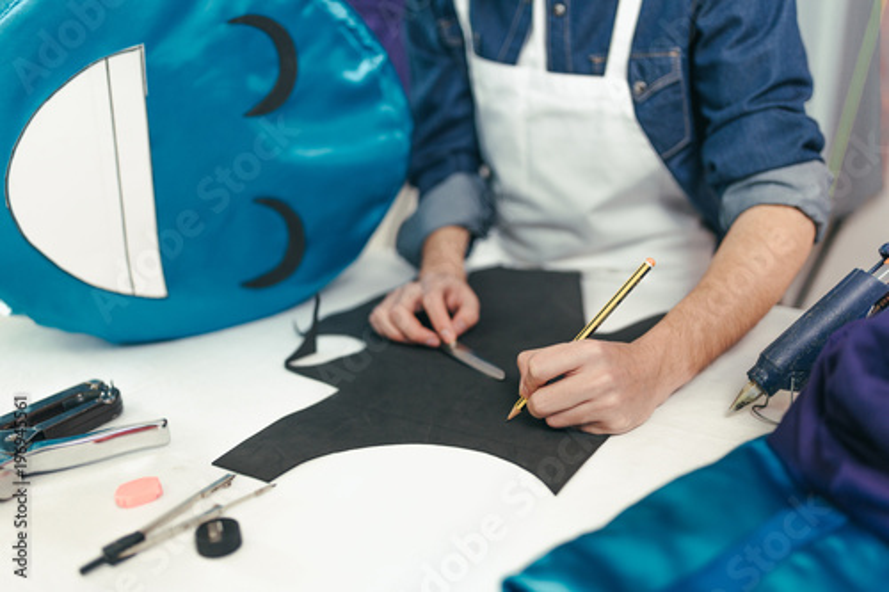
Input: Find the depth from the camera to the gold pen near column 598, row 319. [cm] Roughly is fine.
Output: 110 cm
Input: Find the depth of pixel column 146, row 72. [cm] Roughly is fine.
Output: 117 cm
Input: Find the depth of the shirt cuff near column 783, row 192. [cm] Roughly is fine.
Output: 124 cm
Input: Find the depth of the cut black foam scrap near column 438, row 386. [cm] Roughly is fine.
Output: 116 cm
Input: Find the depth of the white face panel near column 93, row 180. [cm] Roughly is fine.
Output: 117 cm
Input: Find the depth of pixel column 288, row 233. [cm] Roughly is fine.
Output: 132 cm
